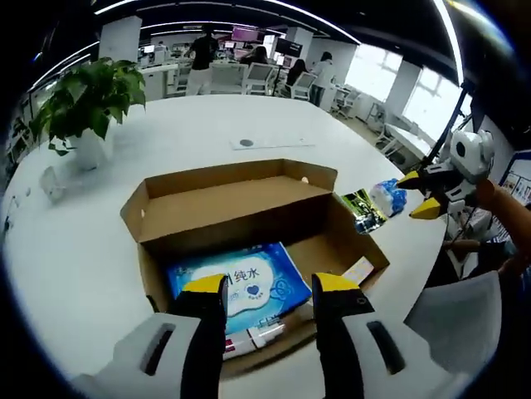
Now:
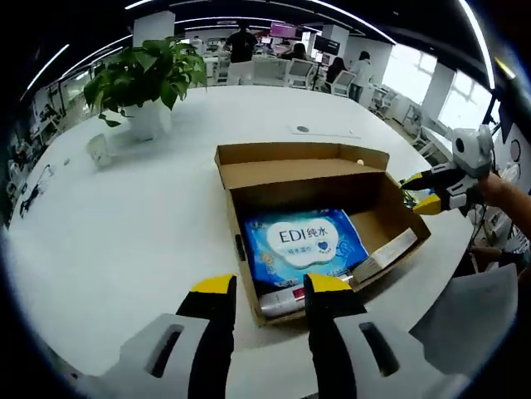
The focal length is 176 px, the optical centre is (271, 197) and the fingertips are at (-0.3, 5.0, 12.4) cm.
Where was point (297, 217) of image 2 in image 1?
[225, 258]
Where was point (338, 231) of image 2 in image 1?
[274, 269]
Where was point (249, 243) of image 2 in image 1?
[172, 293]
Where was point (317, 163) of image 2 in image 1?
[256, 185]
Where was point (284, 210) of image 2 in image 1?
[211, 251]
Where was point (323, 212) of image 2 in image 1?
[256, 248]
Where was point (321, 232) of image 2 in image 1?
[251, 274]
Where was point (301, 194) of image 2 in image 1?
[228, 233]
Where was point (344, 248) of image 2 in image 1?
[282, 288]
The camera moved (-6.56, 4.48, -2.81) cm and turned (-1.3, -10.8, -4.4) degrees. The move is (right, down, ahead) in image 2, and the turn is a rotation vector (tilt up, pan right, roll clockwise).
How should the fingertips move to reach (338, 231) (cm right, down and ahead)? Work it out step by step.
Same point in image 1: (274, 269)
Lens distortion: too large to triangulate
Depth: about 26.0 cm
Right of the camera: about 10.7 cm
Down from the camera: about 5.3 cm
From the fingertips = (right, down, depth) - fingertips = (10.7, 5.3, 26.0) - (-0.3, 5.0, 12.4) = (11.0, 0.3, 13.6) cm
Between the fingers? no
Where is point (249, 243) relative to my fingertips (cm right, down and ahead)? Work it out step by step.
Same point in image 1: (172, 293)
Lens distortion: too large to triangulate
Depth: about 21.3 cm
Right of the camera = (x - centre x) * depth / focal length = (249 - 271) * 21.3 / 176 = -2.7 cm
Down from the camera = (y - centre y) * depth / focal length = (243 - 197) * 21.3 / 176 = 5.6 cm
From the fingertips = (right, down, depth) - fingertips = (-2.7, 5.6, 21.3) - (-0.3, 5.0, 12.4) = (-2.4, 0.6, 8.9) cm
Between the fingers? no
